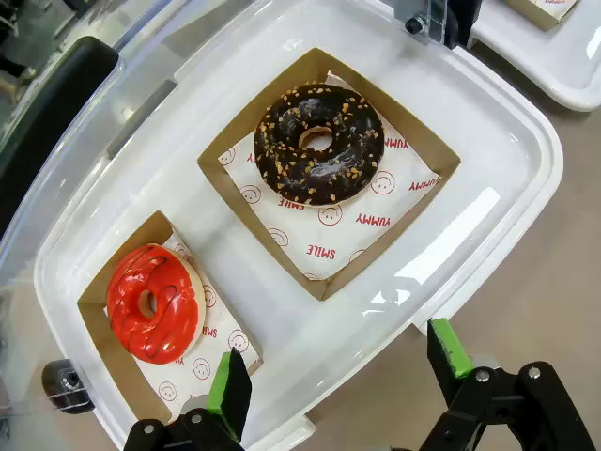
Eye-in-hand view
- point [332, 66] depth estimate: 0.26 meters.
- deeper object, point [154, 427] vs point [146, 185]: Point [146, 185].
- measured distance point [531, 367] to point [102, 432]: 0.32 meters.
